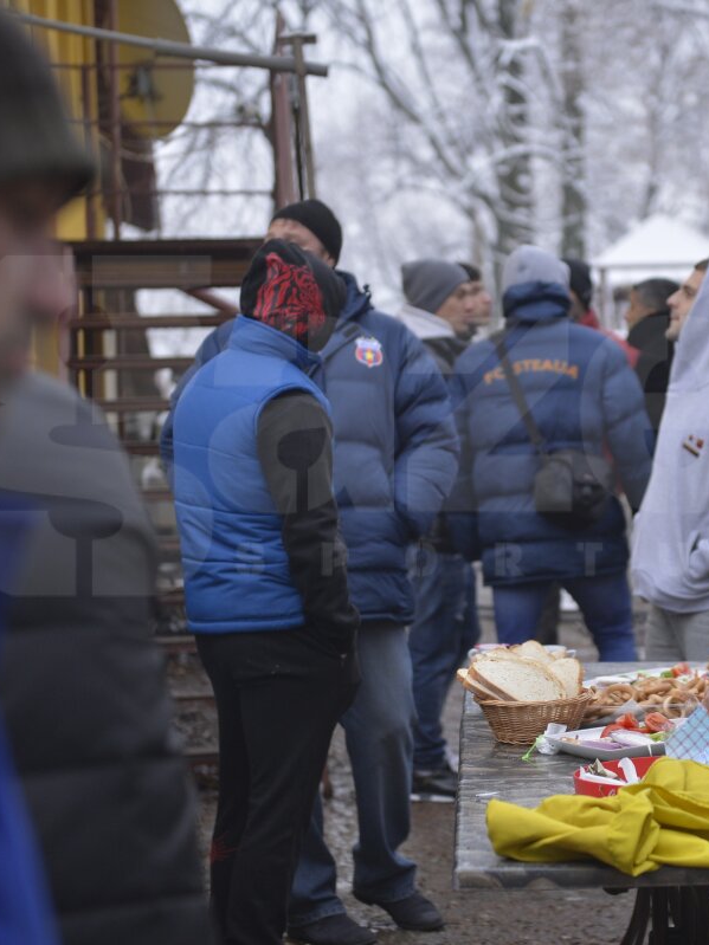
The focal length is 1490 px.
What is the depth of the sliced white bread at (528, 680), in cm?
377.9
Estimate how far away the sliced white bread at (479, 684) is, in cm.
376.2
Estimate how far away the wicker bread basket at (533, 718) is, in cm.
367.4
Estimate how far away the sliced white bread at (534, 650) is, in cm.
418.0
